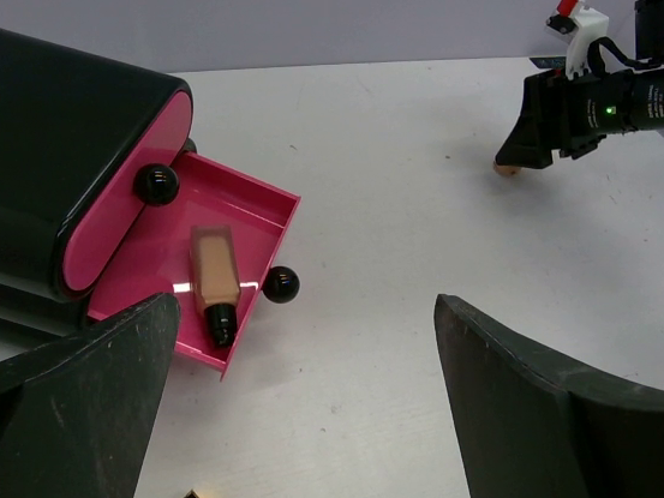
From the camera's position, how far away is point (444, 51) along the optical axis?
0.761 meters

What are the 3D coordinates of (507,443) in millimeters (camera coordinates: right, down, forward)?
(34, 38, 91)

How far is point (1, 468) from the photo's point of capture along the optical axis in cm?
6.9

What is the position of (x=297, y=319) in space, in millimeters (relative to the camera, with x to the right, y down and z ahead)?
(-33, 68, 451)

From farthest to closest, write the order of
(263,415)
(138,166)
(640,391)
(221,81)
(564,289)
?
(221,81), (564,289), (263,415), (138,166), (640,391)

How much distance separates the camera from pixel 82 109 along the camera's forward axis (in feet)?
1.027

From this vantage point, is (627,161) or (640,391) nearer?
(640,391)

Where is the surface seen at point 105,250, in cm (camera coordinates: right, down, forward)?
(-14.9, 0.1, 30.4)

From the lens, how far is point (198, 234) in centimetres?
37.4

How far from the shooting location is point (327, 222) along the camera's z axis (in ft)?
1.733

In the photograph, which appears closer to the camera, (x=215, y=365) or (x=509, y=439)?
(x=509, y=439)

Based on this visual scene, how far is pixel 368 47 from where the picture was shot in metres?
0.710

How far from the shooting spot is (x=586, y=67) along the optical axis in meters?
0.492

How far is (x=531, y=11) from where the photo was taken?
753 mm

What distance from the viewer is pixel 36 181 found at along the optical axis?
27.3cm

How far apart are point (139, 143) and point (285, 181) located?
0.254 m

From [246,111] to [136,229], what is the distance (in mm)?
288

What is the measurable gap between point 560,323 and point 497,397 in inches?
17.97

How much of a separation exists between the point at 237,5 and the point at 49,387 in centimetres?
61.7

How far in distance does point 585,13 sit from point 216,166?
15.80 inches

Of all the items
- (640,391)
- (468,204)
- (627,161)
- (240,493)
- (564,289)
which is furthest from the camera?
(627,161)

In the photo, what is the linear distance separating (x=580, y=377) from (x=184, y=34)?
0.646 metres

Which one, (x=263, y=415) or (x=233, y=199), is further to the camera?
(x=233, y=199)
